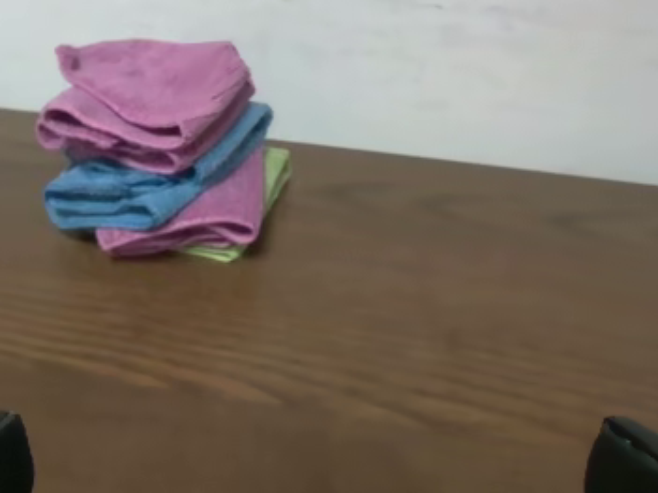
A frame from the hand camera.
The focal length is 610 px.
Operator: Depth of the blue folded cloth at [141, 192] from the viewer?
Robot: 0.390 meters
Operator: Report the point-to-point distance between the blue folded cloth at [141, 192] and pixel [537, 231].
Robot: 0.318 meters
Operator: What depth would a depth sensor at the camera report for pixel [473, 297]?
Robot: 0.423 meters
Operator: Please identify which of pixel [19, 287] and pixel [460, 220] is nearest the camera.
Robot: pixel [19, 287]
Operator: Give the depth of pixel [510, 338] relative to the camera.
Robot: 0.390 meters
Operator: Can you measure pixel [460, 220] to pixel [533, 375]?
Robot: 0.181 meters
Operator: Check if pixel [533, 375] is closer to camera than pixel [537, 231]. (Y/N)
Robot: Y
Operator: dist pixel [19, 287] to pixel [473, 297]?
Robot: 0.302 meters
